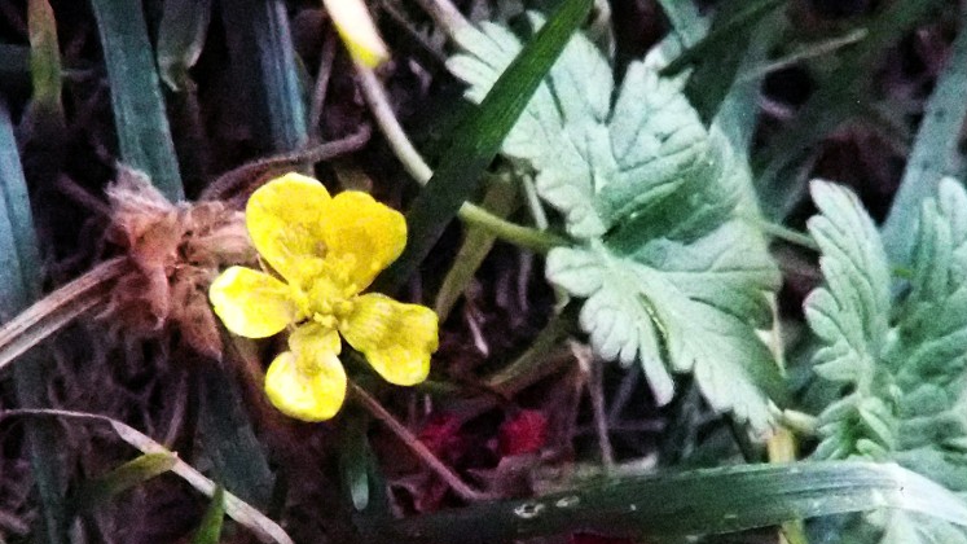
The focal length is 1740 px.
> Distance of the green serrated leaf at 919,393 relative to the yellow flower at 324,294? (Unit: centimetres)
5.2 cm.
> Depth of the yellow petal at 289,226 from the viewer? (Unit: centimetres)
14.0 cm.
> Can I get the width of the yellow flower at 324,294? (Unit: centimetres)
1.9 cm.
